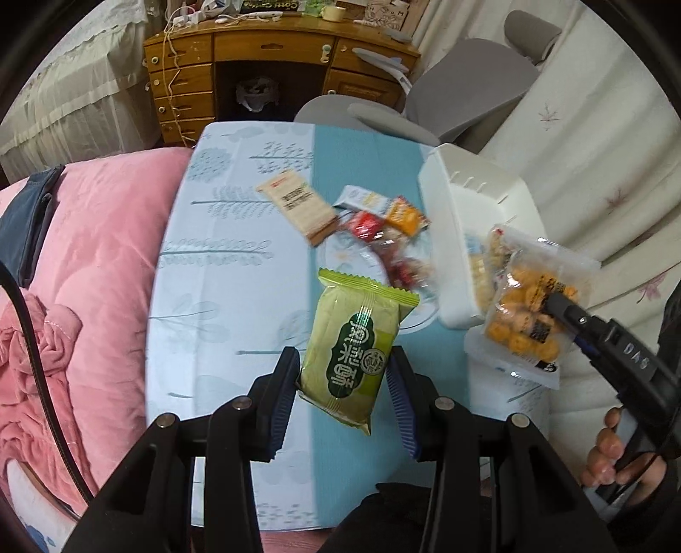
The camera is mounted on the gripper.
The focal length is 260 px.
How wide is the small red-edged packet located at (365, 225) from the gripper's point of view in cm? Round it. 4 cm.
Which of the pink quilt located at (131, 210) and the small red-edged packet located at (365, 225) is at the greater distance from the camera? The pink quilt.
